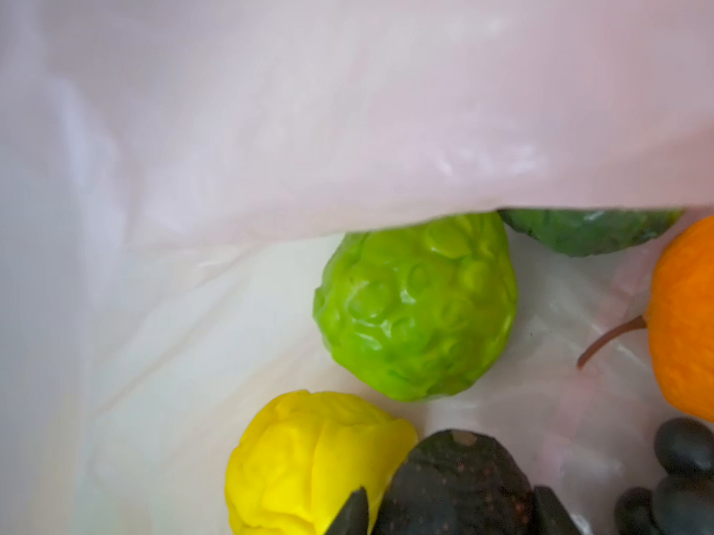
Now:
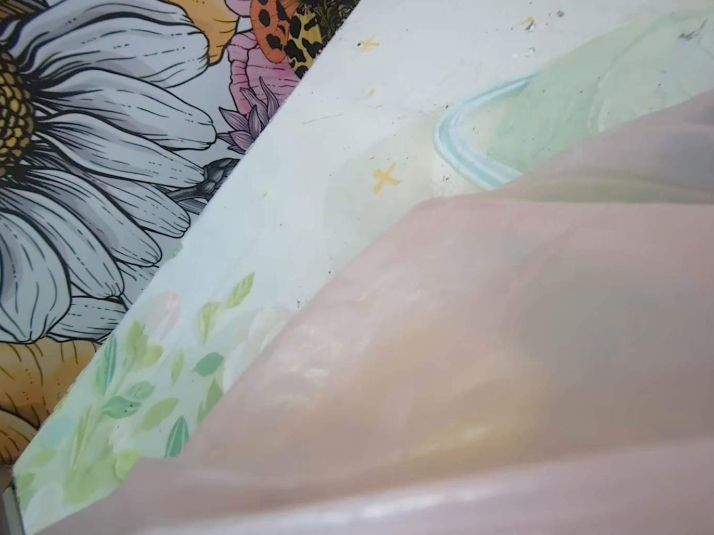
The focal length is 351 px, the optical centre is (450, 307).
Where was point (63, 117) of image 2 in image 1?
out of view
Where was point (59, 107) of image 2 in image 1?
out of view
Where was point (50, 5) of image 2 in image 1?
out of view
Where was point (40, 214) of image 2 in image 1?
out of view
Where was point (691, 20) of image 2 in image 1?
out of view
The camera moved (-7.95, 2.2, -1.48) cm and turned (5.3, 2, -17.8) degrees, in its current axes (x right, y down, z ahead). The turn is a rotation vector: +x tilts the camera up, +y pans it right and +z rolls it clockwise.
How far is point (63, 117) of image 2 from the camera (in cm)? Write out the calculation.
Match in image 1: out of view, so can't triangulate
Estimated depth ≈ 27.0 cm
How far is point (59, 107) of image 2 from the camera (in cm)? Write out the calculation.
Match in image 1: out of view, so can't triangulate
Estimated depth ≈ 26.6 cm
